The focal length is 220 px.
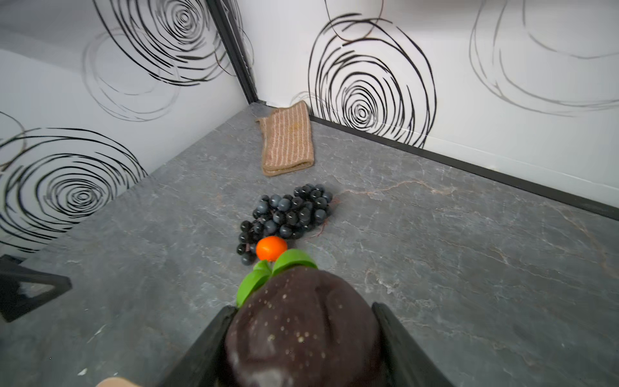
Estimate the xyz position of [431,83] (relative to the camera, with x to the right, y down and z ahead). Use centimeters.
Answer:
(21.4, -16.8, 35.7)

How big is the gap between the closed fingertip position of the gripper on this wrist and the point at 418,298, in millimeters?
218

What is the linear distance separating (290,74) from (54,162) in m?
0.605

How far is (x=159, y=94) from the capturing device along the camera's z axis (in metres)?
0.596

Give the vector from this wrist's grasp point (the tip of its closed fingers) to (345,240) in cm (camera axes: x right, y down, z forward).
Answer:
(6.5, 1.7, 22.6)

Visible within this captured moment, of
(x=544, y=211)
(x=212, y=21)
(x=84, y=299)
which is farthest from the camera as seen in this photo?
(x=212, y=21)

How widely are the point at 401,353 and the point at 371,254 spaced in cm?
24.4

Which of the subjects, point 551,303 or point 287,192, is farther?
point 287,192

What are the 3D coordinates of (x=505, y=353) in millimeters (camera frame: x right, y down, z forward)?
(194, 144, 206)

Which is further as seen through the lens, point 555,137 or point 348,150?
point 348,150

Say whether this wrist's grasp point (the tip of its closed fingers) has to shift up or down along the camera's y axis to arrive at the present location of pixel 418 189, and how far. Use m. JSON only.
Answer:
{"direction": "up", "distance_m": 0.054}

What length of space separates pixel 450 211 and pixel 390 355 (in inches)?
11.87

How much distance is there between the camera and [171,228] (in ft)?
1.407

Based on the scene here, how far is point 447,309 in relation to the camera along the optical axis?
0.238m

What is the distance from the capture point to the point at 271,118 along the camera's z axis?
0.590 m

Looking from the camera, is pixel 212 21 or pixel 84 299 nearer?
pixel 84 299

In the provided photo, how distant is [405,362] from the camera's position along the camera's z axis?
6.2cm

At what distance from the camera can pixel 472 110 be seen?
336 millimetres

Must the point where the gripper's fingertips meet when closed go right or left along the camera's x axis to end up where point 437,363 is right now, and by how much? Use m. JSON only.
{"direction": "right", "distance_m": 0.135}

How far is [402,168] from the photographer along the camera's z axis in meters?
0.381

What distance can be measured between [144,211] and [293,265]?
0.526 m

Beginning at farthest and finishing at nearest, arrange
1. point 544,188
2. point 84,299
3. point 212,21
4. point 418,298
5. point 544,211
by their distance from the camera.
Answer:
1. point 212,21
2. point 84,299
3. point 544,188
4. point 544,211
5. point 418,298

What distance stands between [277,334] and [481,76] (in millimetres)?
404

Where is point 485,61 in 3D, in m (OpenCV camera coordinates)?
(0.249, -0.166, 0.293)

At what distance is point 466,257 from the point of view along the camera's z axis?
266mm

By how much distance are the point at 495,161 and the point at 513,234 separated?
0.132 m

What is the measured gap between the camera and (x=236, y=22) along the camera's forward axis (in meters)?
0.635
